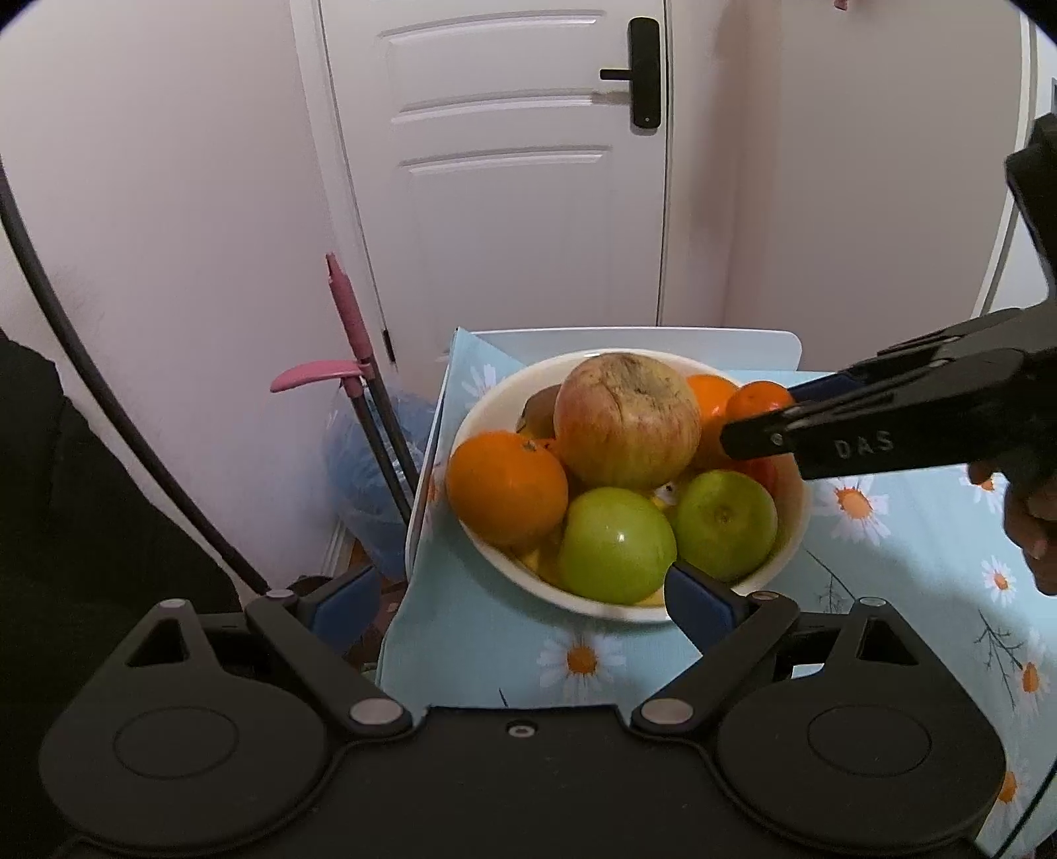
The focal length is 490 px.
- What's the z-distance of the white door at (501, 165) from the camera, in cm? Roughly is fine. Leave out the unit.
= 100
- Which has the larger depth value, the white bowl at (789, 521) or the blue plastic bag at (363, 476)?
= blue plastic bag
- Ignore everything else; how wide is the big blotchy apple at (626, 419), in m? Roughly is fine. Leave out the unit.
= 0.07
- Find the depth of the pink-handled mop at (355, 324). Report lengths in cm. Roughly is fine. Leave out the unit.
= 45
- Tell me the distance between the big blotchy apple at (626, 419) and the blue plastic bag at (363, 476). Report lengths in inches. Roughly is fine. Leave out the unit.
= 30
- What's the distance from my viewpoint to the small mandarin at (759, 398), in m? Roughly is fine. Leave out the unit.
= 0.21
